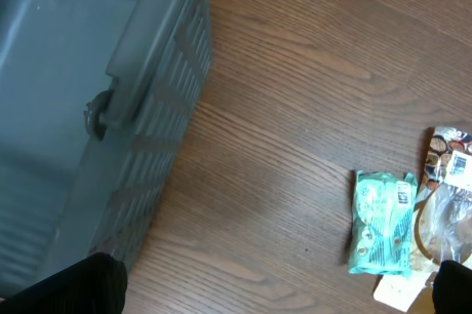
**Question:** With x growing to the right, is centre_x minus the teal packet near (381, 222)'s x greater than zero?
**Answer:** no

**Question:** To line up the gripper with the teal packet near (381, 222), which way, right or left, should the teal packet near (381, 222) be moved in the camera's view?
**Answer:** left

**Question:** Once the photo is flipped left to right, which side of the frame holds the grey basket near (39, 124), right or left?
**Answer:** right

